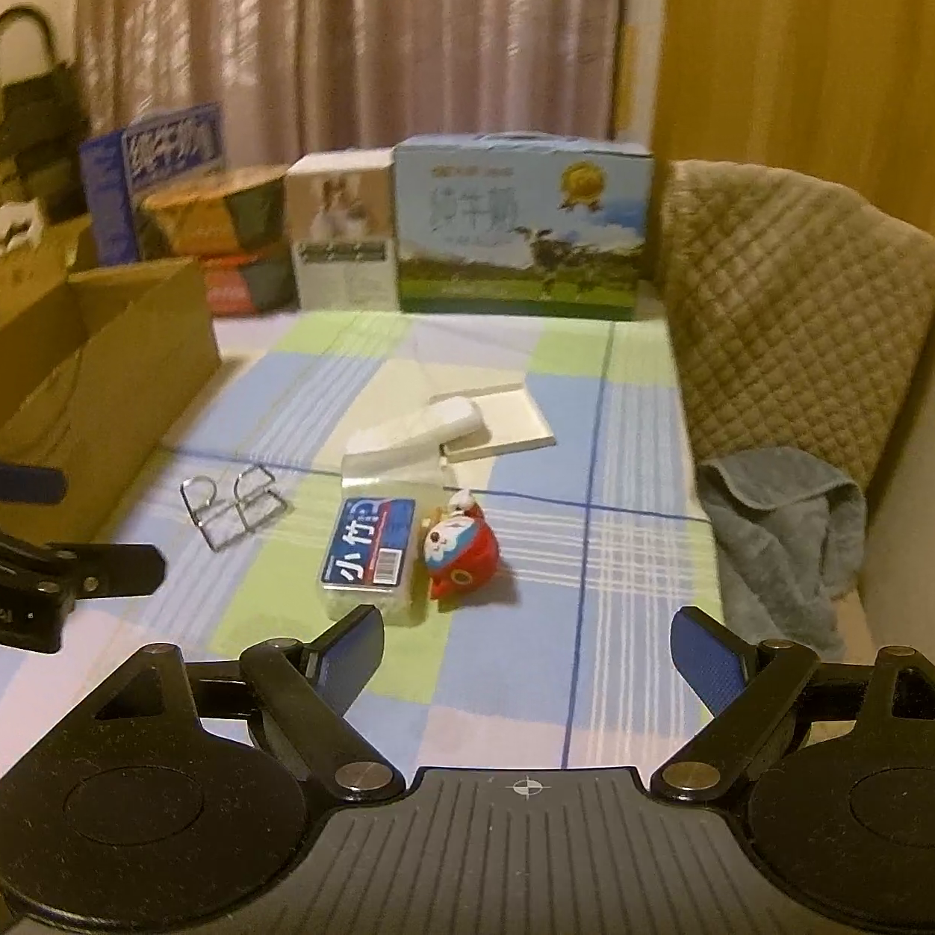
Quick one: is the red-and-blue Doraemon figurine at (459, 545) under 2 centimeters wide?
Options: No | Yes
No
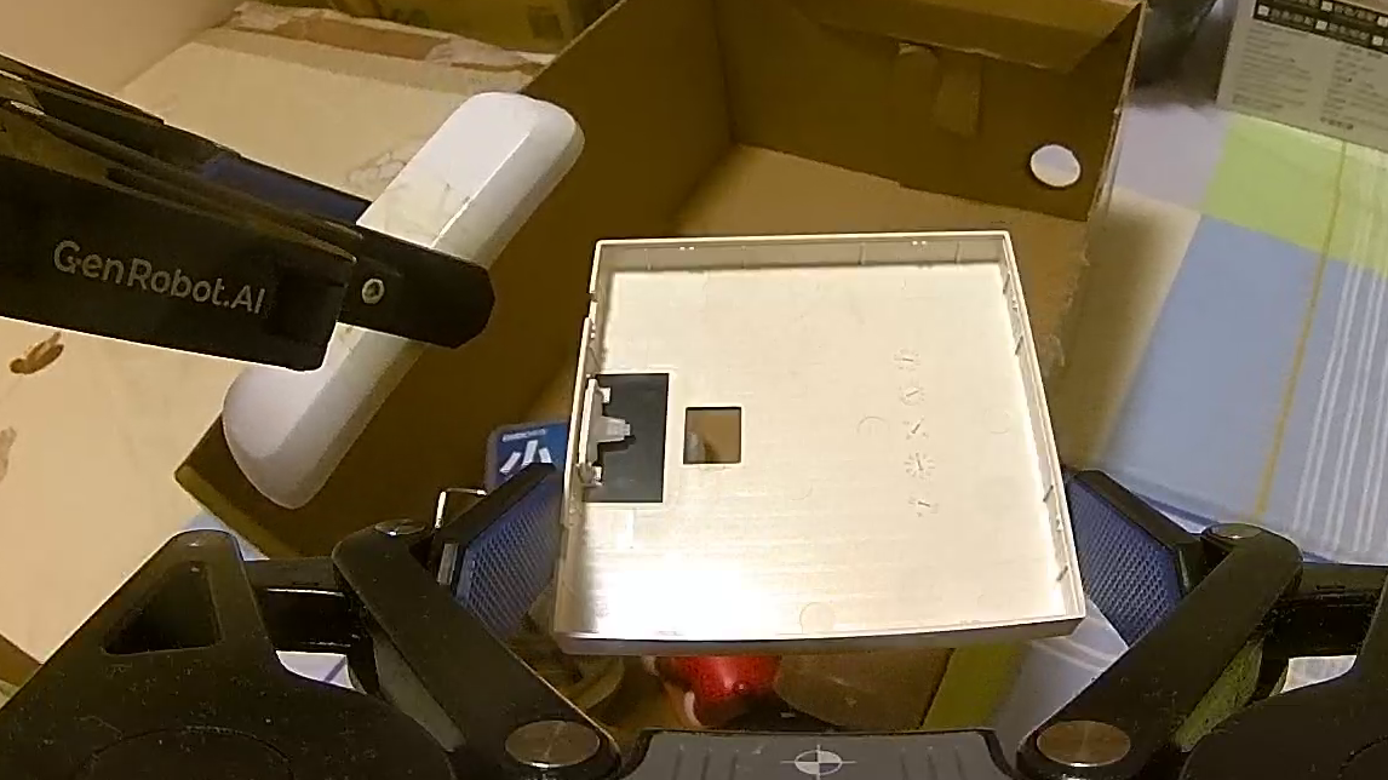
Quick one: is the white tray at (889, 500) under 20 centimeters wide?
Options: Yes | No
Yes
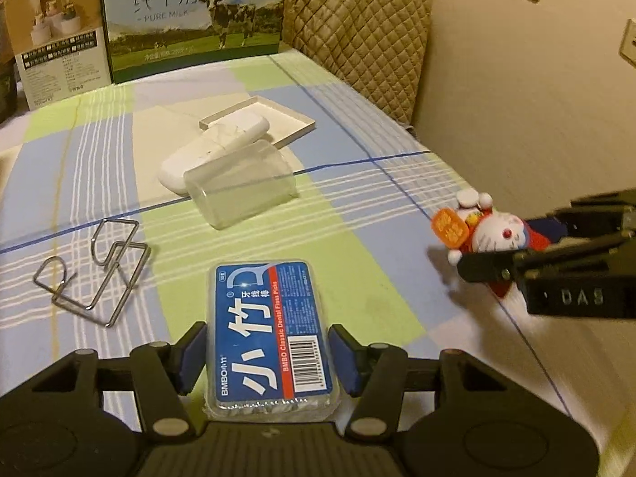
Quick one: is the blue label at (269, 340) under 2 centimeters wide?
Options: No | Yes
No
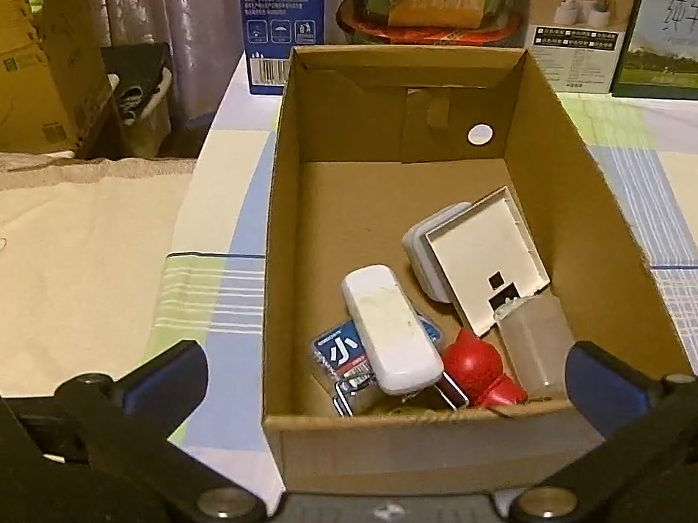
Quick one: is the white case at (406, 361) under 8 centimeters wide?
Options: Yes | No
Yes
